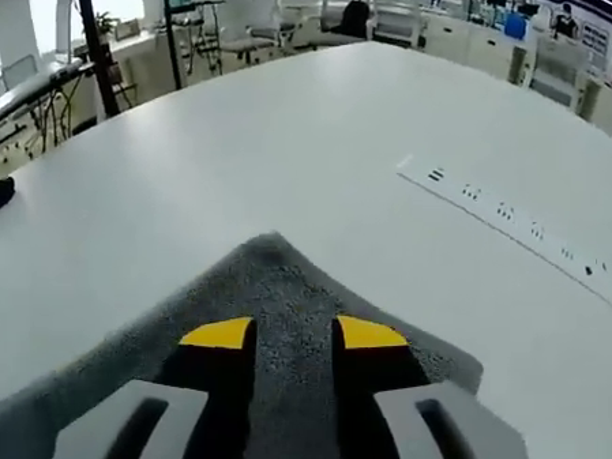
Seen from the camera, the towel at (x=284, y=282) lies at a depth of 19.2 cm.
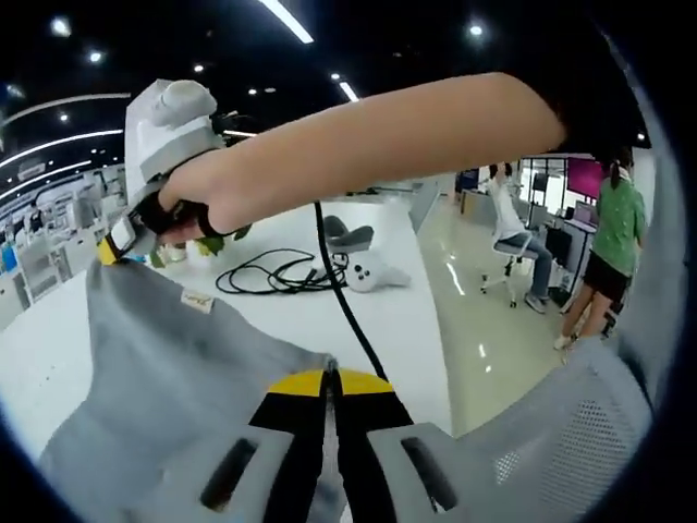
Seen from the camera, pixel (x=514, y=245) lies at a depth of 157.5 cm.
